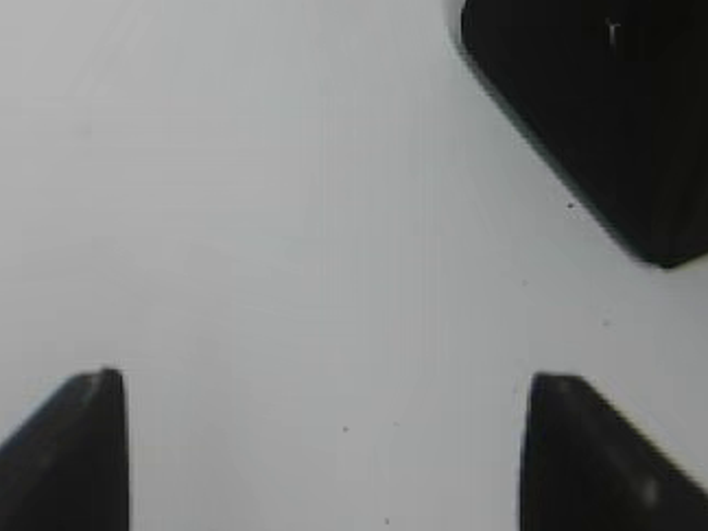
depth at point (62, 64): 475 millimeters
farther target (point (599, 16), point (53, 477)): point (599, 16)
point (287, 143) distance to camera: 456 millimeters
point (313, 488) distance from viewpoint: 368 millimeters
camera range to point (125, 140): 451 millimeters
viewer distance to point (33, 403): 377 millimeters
